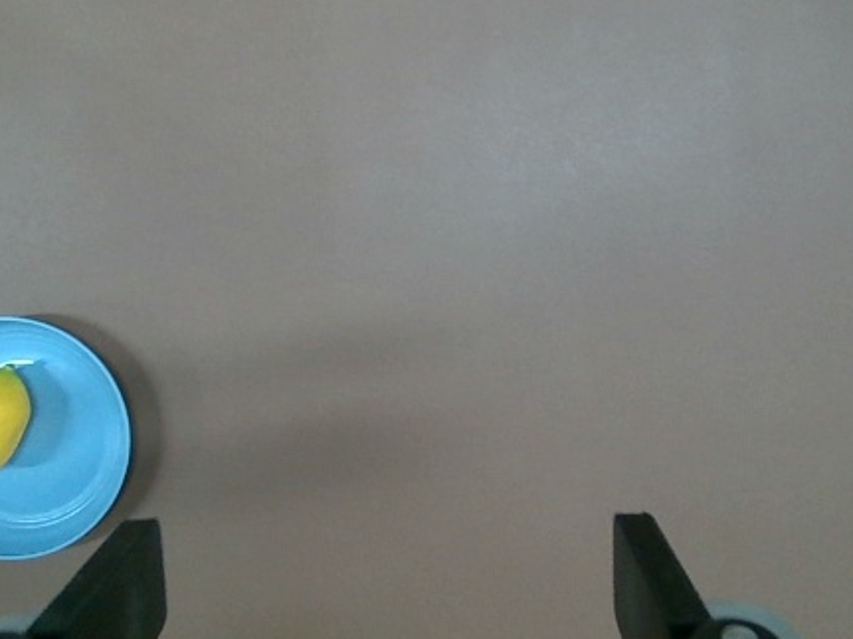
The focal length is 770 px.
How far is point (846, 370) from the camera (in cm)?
63.2
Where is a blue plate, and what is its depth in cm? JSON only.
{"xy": [30, 509], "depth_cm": 62.8}
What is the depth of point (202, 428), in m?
0.64
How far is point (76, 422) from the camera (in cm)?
62.4
